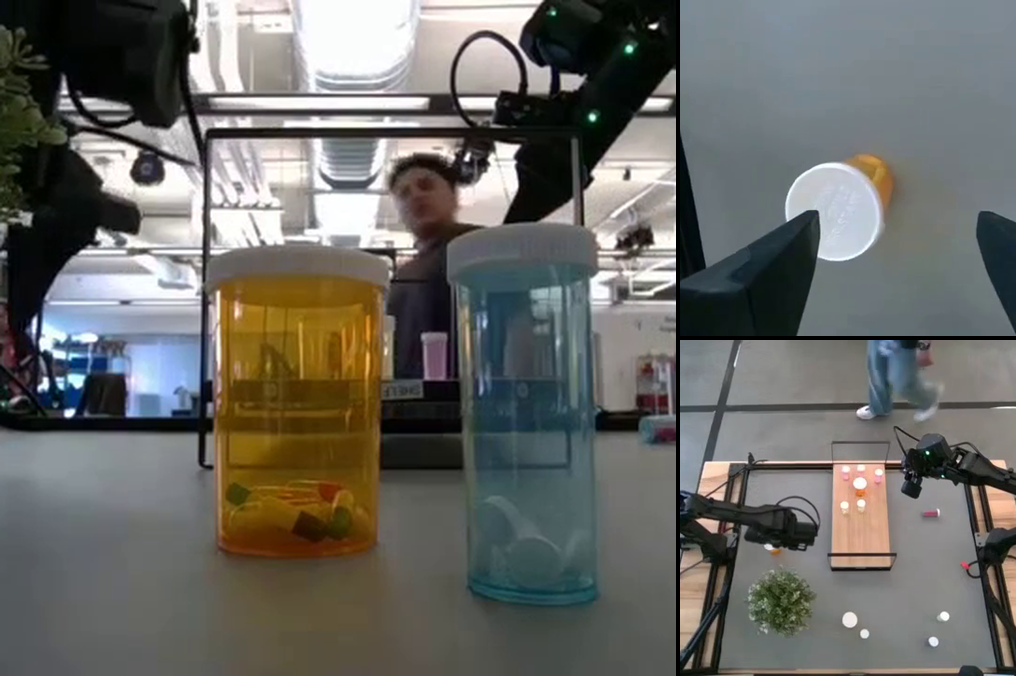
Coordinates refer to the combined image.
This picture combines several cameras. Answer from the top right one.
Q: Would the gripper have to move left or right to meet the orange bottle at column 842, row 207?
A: Left, no doubt.
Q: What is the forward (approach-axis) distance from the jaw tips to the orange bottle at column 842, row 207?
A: 0.027 m.
